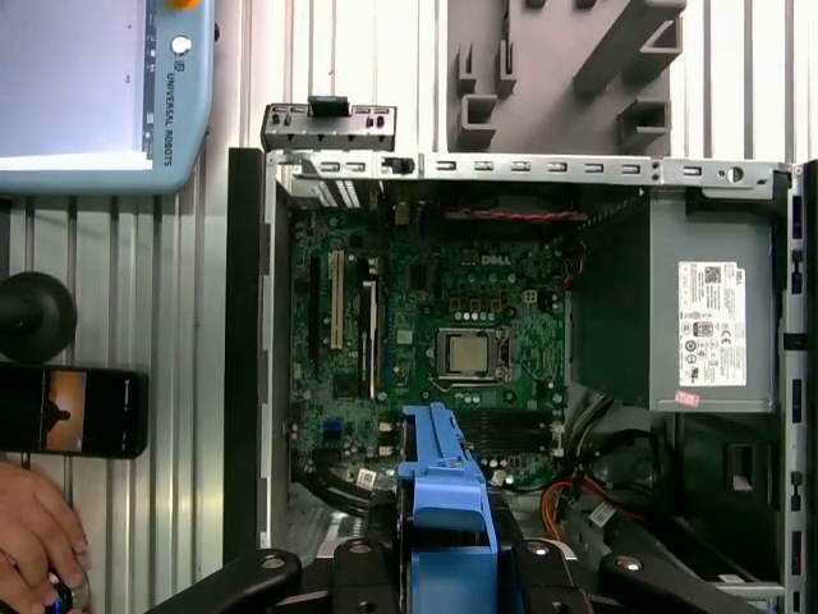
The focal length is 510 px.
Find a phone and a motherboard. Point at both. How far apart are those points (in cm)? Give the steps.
Phone: at (58, 409), depth ≈ 44.9 cm
Motherboard: at (410, 316), depth ≈ 45.0 cm
Gap across the image ≈ 32.8 cm
Depth gap = 45.0 - 44.9 = 0.1 cm
Straight-line distance = √(gap across the image² + depth gap²) = √(32.8² + 0.1²) = 32.8 cm
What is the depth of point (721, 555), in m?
0.36
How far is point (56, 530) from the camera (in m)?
0.43
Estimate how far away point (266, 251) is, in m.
0.30
